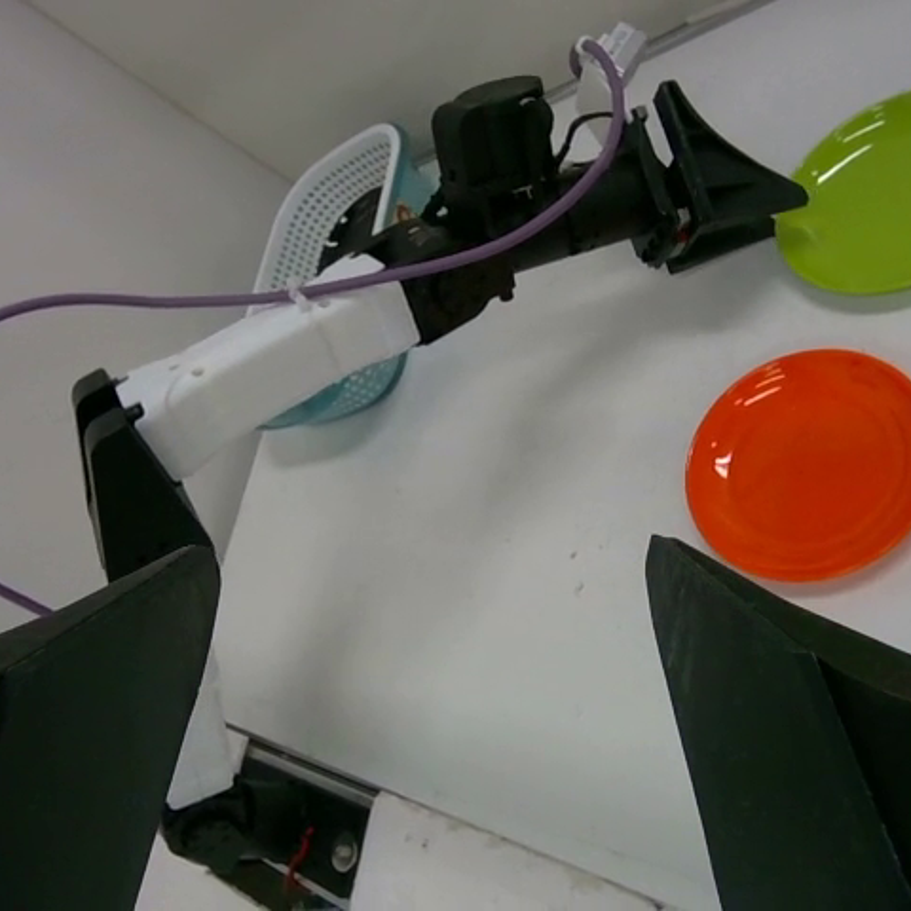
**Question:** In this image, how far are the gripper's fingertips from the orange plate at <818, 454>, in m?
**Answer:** About 0.380 metres.

